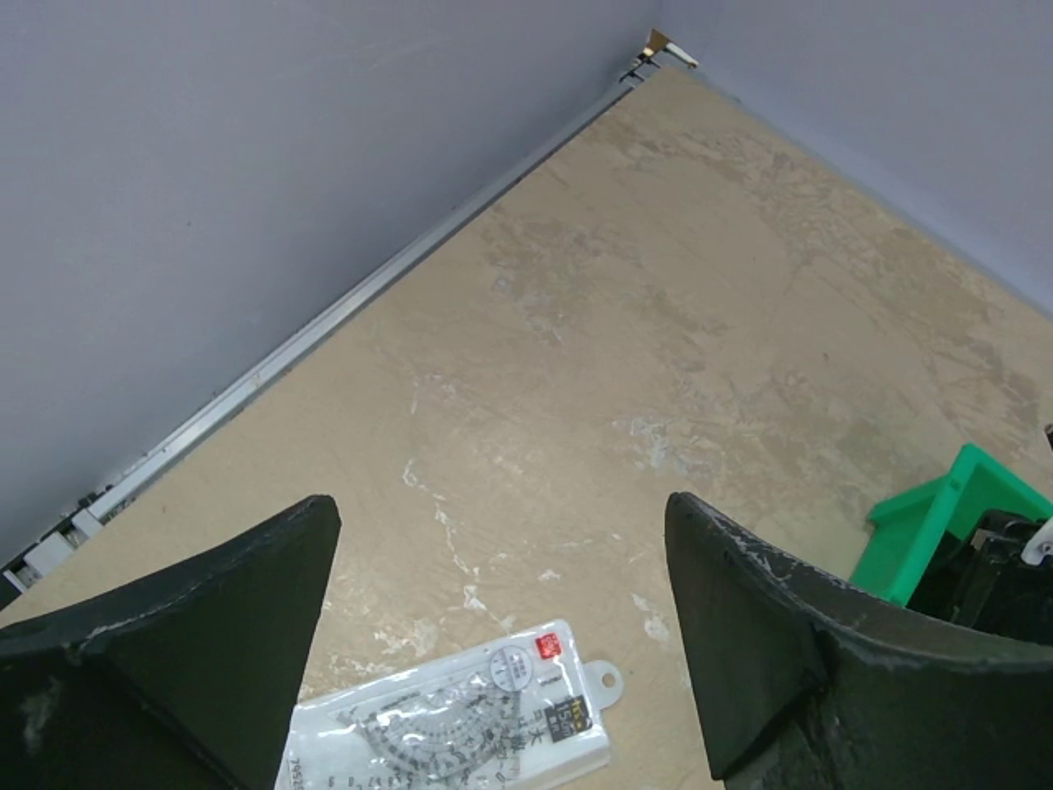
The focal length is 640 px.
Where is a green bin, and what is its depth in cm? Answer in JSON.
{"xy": [948, 502], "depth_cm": 37.1}
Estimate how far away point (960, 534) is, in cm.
43.0
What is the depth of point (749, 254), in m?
0.54
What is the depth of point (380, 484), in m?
0.41
